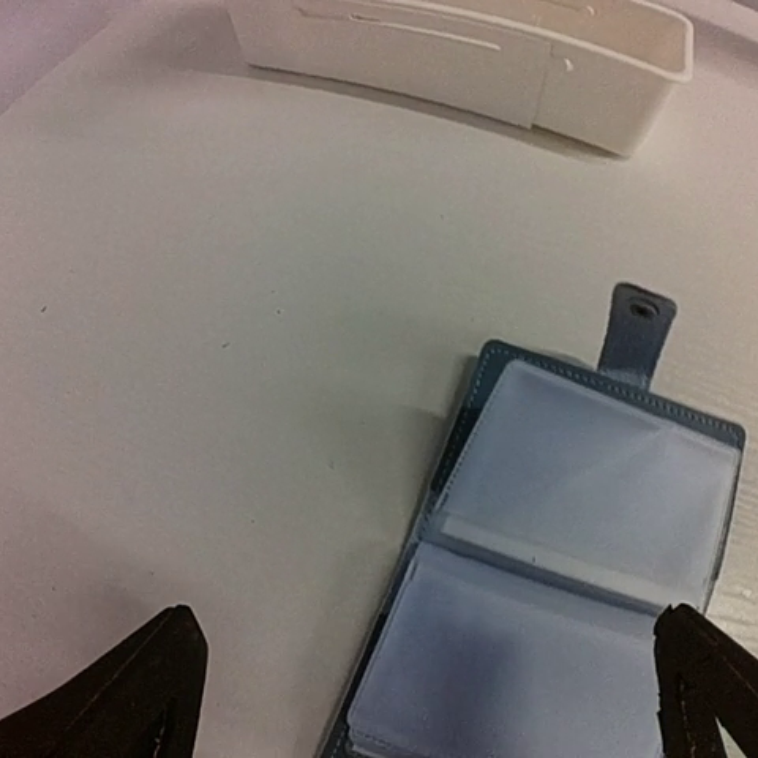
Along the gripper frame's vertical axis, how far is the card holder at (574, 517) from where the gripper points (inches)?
down 1.0 inches
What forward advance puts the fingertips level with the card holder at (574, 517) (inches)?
2.7 inches
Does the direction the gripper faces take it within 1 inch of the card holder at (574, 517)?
no
